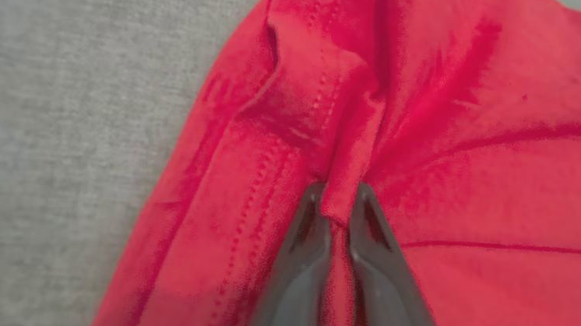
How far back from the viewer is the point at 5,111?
84 millimetres

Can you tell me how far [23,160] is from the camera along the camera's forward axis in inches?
3.23

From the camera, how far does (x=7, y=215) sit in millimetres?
80

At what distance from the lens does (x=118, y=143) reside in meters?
0.088

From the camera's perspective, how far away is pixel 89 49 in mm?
91

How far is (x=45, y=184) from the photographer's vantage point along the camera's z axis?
82 mm

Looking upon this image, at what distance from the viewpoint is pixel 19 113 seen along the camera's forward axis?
0.084 metres

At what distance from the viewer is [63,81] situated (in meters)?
0.088
